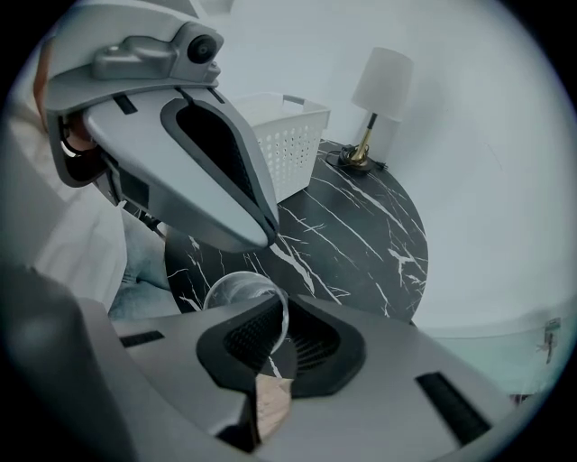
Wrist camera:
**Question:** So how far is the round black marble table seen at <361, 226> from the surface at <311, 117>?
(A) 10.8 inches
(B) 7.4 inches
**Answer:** A

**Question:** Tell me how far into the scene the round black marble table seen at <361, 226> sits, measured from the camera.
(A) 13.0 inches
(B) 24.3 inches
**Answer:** A

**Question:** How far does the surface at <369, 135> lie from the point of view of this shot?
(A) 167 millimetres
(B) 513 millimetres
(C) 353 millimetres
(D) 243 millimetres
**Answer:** C

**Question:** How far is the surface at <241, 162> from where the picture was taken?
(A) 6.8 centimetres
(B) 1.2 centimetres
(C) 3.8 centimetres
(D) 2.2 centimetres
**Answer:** A

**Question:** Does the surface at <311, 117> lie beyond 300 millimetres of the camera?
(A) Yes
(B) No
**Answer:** B

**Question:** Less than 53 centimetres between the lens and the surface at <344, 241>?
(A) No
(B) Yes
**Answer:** B

